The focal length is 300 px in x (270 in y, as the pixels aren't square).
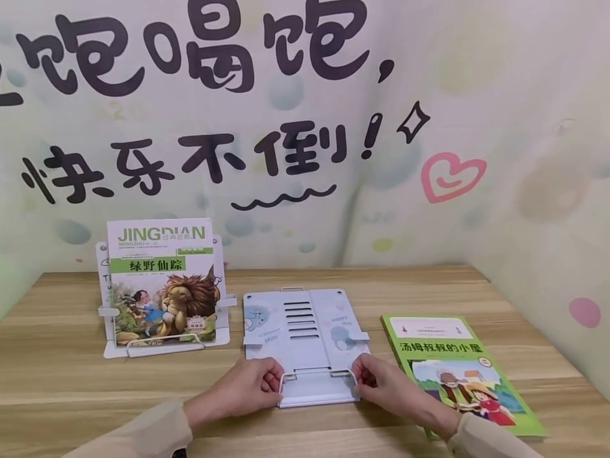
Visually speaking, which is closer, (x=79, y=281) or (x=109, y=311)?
(x=109, y=311)

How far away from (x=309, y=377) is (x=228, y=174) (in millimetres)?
397

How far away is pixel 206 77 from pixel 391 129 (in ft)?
1.049

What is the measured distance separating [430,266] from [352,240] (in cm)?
22.9

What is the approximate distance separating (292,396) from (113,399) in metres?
0.259

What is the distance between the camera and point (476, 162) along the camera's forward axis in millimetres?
626

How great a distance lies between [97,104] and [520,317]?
0.864m

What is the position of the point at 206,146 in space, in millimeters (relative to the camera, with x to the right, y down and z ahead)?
(-167, -155, 500)

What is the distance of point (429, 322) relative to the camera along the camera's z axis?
60.3cm

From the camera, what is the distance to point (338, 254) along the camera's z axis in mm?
716

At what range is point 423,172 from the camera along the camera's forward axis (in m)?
0.632

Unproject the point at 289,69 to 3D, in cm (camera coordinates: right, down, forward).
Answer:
(-2.4, -25.7, 44.5)

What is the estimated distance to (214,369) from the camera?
47.9cm

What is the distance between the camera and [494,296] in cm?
70.8

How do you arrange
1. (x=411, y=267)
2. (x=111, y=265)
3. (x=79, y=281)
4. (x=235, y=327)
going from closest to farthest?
1. (x=111, y=265)
2. (x=235, y=327)
3. (x=79, y=281)
4. (x=411, y=267)

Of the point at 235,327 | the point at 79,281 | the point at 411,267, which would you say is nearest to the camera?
the point at 235,327

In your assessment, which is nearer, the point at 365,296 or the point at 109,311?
the point at 109,311

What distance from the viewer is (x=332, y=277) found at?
70.2 centimetres

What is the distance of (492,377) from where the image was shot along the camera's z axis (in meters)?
0.515

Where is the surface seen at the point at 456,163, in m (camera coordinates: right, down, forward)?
(0.285, -0.139, 0.622)

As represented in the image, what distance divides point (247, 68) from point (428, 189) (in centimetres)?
43.5

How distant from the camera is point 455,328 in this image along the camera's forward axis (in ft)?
1.961

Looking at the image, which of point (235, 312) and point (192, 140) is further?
point (235, 312)
